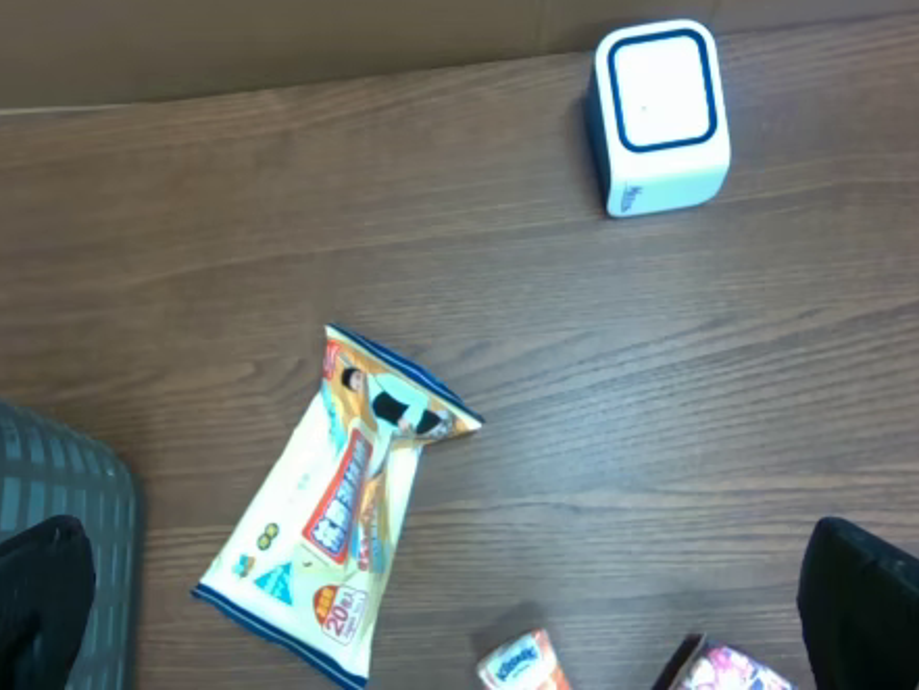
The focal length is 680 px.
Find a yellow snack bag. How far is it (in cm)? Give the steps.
Pixel: (294, 578)
Edge pixels: (277, 640), (417, 368)
Size in the image = √((417 - 277)² + (640 - 368)²) = 306 px
Physical size ≈ 20.9 cm
Depth = focal length × physical size / size in the image = 680 × 20.9 / 306 = 46.4 cm
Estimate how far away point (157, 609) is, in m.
0.495
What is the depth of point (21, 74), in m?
0.624
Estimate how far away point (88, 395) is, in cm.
54.9
